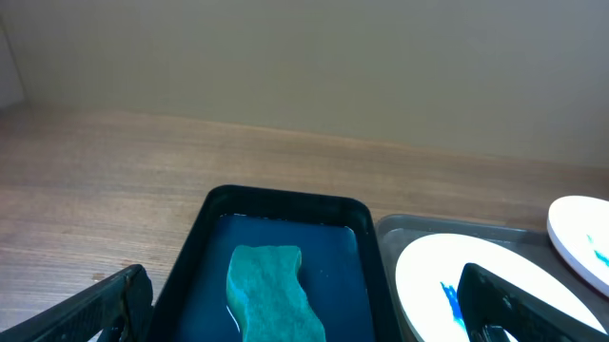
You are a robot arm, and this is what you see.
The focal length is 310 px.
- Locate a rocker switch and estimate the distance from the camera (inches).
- Rocker switch not found
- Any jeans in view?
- No
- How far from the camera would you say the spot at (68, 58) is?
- 21.8 inches
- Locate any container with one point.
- (214, 275)
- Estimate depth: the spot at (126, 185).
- 15.9 inches
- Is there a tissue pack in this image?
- No
